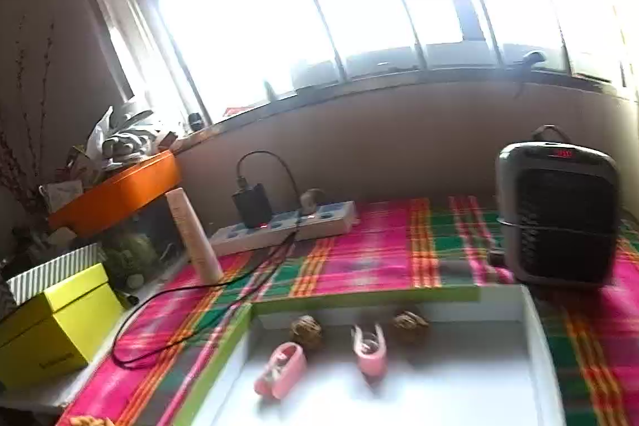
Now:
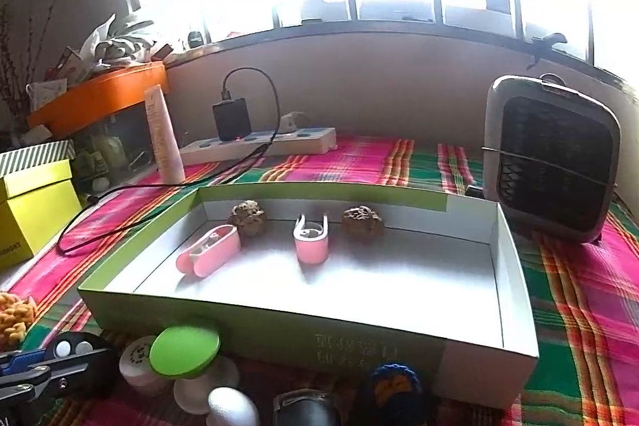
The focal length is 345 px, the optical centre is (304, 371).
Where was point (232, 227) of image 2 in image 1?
[296, 346]
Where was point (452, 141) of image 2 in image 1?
[460, 187]
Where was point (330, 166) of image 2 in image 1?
[360, 250]
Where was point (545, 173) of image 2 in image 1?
[559, 238]
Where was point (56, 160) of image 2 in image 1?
[90, 265]
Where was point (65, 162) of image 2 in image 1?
[98, 266]
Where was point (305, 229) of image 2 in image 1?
[364, 344]
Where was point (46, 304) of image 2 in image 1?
[124, 424]
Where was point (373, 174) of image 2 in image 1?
[402, 254]
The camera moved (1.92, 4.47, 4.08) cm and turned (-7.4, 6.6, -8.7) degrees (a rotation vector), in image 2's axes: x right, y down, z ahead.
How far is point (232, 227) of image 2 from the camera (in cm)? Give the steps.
Match in image 1: (296, 346)
Lens distortion: too large to triangulate
Depth by eye ≈ 22.7 cm
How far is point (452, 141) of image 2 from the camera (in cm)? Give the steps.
Match in image 1: (460, 187)
Lens distortion: too large to triangulate
Depth by eye ≈ 43.2 cm
